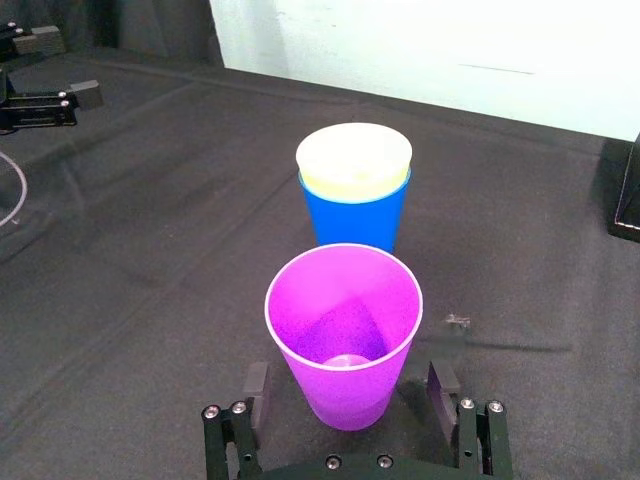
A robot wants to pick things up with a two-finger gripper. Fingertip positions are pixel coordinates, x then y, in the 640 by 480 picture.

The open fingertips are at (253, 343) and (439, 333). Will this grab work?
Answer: Yes

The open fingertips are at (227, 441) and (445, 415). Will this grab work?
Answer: No

